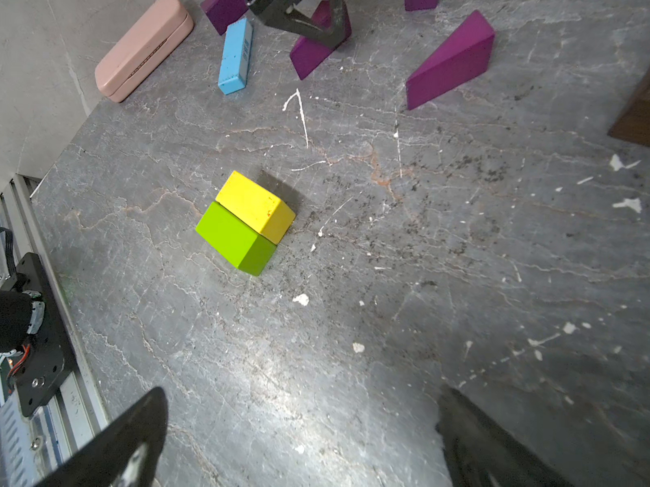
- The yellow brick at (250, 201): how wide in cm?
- around 2.9 cm
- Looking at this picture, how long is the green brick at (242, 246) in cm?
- around 6.4 cm
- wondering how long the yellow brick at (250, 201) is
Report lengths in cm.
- around 6.4 cm
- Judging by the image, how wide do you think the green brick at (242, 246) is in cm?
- around 2.9 cm
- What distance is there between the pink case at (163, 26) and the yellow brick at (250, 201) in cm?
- around 32.2 cm
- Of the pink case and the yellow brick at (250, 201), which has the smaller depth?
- the yellow brick
